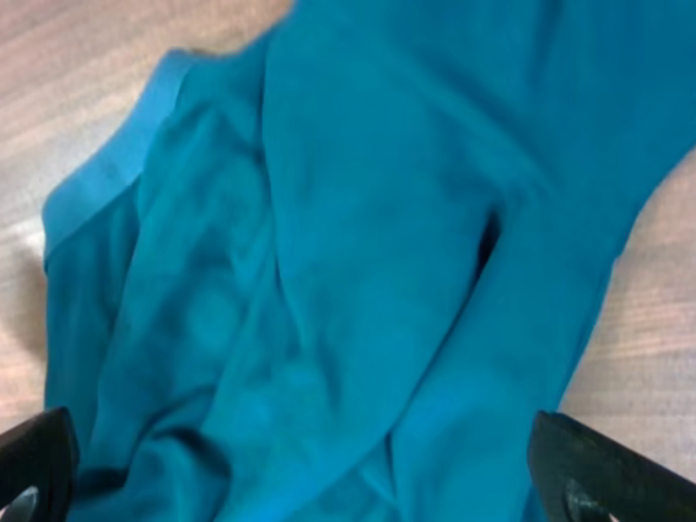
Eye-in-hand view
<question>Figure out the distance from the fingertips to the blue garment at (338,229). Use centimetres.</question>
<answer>~17.5 centimetres</answer>
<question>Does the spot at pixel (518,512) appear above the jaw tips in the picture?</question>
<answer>no</answer>
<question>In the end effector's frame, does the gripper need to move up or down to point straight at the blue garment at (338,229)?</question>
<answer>down</answer>
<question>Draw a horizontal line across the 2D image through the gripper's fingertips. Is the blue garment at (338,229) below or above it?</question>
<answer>above</answer>
